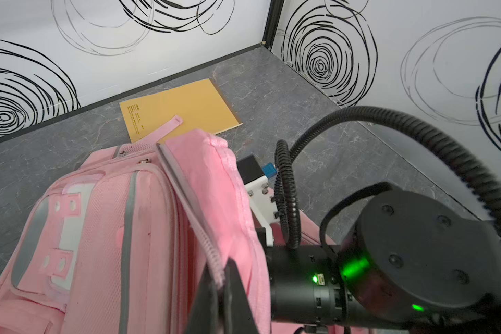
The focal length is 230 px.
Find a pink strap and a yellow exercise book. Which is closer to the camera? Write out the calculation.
Pink strap: at (167, 128), depth ≈ 53.1 cm
Yellow exercise book: at (194, 101), depth ≈ 59.3 cm
Depths: 53.1 < 59.3
Answer: pink strap
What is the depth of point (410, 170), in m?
0.518
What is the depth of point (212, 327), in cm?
6.1
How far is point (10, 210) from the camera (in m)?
0.407
